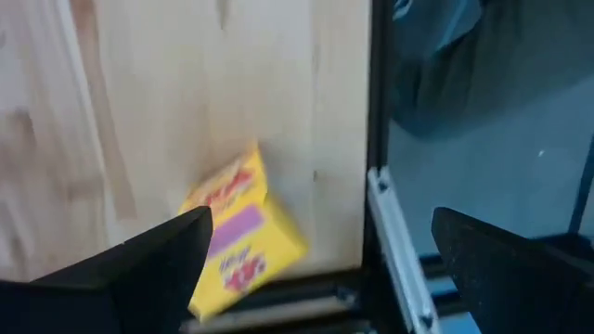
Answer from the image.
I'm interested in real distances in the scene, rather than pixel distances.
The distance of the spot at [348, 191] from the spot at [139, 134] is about 19 centimetres.
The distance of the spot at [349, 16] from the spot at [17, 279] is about 36 centimetres.
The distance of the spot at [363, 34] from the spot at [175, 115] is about 18 centimetres.
